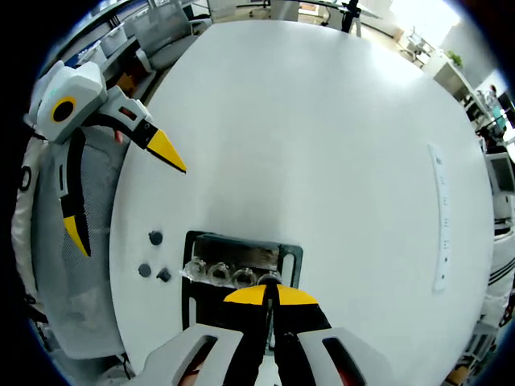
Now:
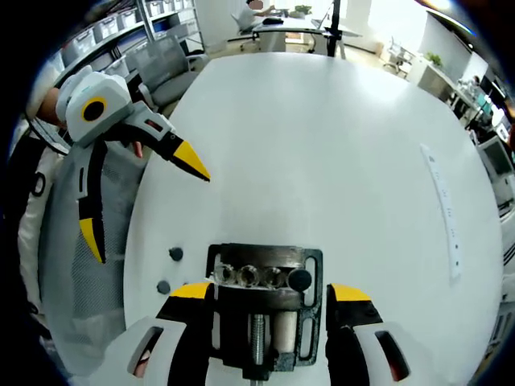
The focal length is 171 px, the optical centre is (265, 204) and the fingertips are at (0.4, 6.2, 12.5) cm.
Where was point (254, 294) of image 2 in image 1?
[223, 291]
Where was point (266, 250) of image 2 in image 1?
[242, 249]
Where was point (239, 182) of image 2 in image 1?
[223, 167]
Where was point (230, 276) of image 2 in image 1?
[202, 271]
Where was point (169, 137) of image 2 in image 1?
[143, 127]
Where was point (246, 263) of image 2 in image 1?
[220, 259]
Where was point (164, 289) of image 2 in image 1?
[145, 272]
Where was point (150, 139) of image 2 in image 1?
[124, 128]
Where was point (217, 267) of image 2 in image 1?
[192, 261]
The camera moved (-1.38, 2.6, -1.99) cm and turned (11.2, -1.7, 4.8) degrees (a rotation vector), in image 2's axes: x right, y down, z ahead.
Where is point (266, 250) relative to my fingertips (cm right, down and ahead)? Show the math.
Match in image 1: (242, 249)
Lens distortion: small
With the camera's turn undone = (242, 249) rotated by (-11.2, 1.7, -4.8) degrees = (251, 289)
Shift in y = 289 − 250 = 39 px
Pixels from centre = 289 − 204 = 85 px
Depth = (focal length × move down − pixels from centre × move ahead) / shift = (171 × 2.6 − 85 × (-1.99)) / 39 = (444.6 − (-169.15)) / 39 = 613.75 / 39 = 15.7 cm
Right of the camera ≈ 0.1 cm
Down from the camera ≈ 4.4 cm
From the fingertips = (right, down, depth) − fingertips = (0.1, 4.4, 15.7) − (0.4, 6.2, 12.5) = (-0.3, -1.8, 3.2) cm
Is that point where the fingertips would close? no
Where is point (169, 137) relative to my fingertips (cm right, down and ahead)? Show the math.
Match in image 1: (143, 127)
Lens distortion: too large to triangulate
Estimated depth ≈ 14.8 cm
Right of the camera ≈ -10.1 cm
Down from the camera ≈ -6.9 cm
From the fingertips = (right, down, depth) − fingertips = (-10.1, -6.9, 14.8) − (0.4, 6.2, 12.5) = (-10.5, -13.1, 2.3) cm
Is that point where the fingertips would close? no
